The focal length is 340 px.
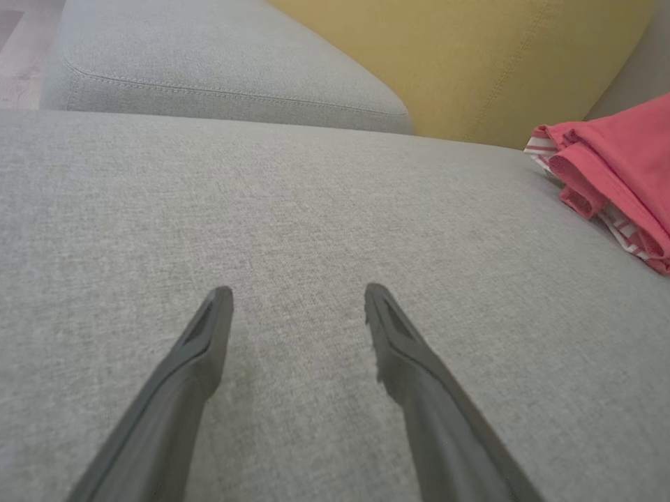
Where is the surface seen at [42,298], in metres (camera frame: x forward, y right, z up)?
(0.094, -0.091, -0.015)

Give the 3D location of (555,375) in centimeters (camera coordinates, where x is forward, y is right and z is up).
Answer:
(14.4, 9.0, -5.1)

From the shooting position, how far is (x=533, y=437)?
0.118 m

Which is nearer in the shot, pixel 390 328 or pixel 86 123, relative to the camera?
pixel 390 328

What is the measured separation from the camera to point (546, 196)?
0.328 m

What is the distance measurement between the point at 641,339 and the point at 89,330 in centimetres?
25.7

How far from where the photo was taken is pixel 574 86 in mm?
616

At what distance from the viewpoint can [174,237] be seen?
0.132 metres

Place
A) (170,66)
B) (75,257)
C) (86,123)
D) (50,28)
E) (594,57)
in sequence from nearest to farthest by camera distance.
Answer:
1. (75,257)
2. (86,123)
3. (170,66)
4. (594,57)
5. (50,28)

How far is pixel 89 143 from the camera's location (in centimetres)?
17.2

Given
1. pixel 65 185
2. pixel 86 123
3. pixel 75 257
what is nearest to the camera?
pixel 75 257

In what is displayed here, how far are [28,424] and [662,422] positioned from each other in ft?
0.751

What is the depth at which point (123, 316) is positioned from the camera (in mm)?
99

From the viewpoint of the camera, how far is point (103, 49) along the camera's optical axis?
1.255ft

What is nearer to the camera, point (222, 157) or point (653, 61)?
point (222, 157)

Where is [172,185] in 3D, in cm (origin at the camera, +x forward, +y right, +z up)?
(16.0, -7.9, 3.2)

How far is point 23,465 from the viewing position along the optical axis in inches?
2.54

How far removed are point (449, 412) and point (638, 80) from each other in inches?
33.87

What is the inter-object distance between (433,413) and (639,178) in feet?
1.042

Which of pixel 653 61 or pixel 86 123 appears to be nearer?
pixel 86 123

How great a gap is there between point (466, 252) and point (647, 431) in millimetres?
105

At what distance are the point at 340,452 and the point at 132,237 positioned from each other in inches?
4.19

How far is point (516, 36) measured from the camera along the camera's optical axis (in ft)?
1.767
